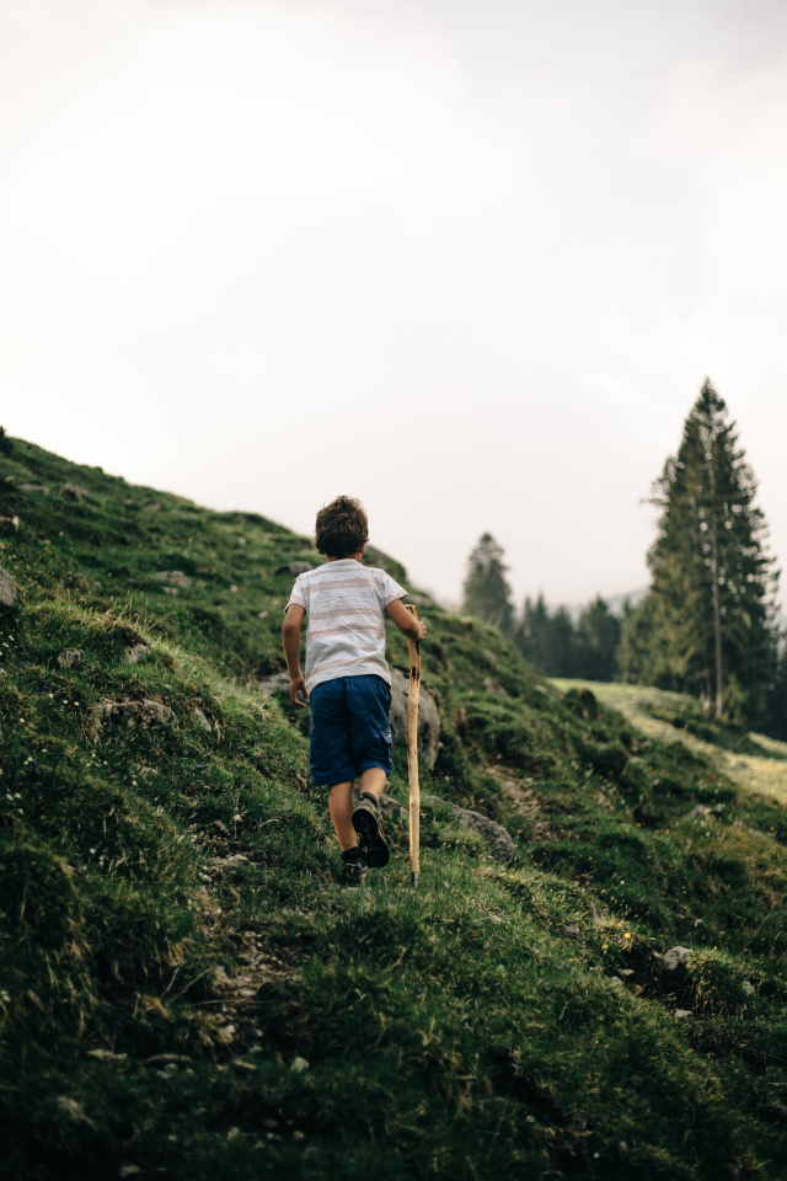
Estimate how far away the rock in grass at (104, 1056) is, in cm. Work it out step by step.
Opposite edges: (87, 1052), (127, 1059)
Physical span ≈ 19.2 cm
Apparent span = sqrt((127 - 87)^2 + (1059 - 1052)^2) = 41 px
Focal length ≈ 660 px
Distance from the camera = focal length * physical span / apparent span = 660 * 19.2 / 41 = 309.1 cm
